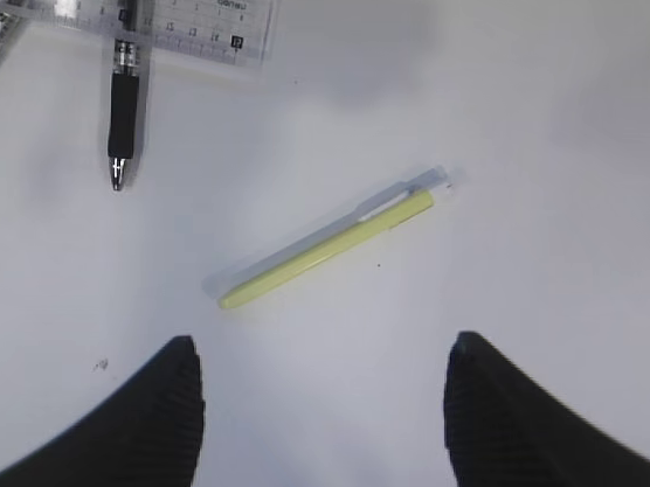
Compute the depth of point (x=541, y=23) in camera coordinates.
Approx. 26.8 cm

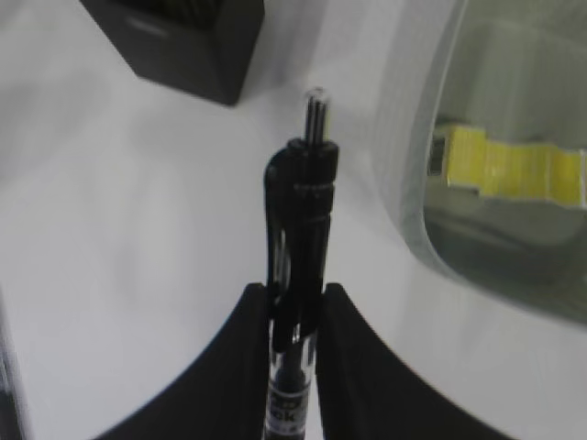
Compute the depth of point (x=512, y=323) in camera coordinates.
Approx. 29.6 cm

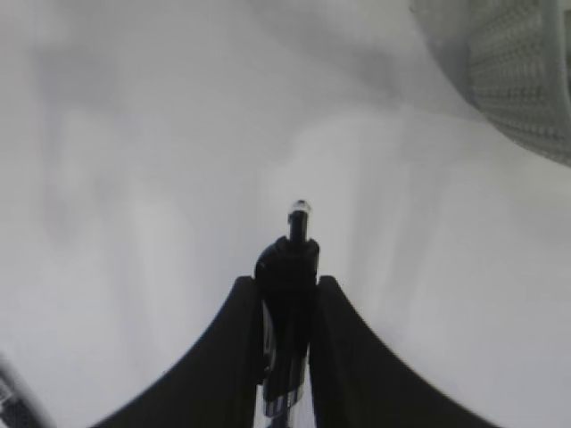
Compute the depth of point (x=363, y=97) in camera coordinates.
Approx. 19.9 cm

